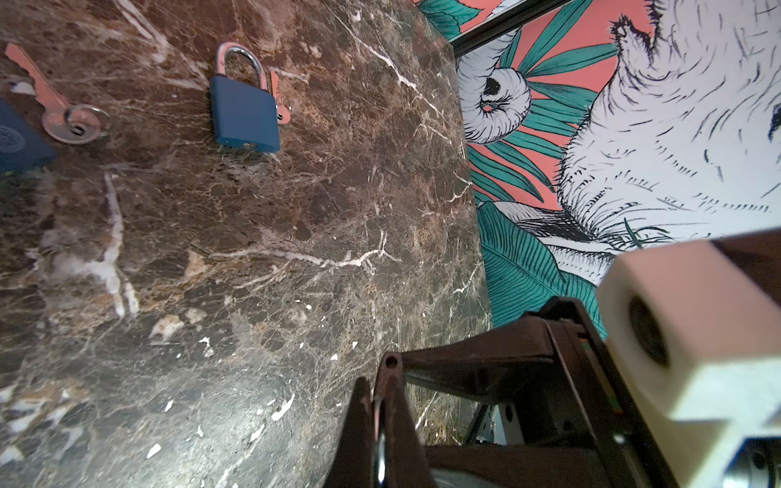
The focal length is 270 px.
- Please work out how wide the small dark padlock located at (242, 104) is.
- 0.043m
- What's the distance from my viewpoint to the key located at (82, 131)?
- 0.135m
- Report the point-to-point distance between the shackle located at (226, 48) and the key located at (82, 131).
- 0.101m
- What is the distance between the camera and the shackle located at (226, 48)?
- 0.192m
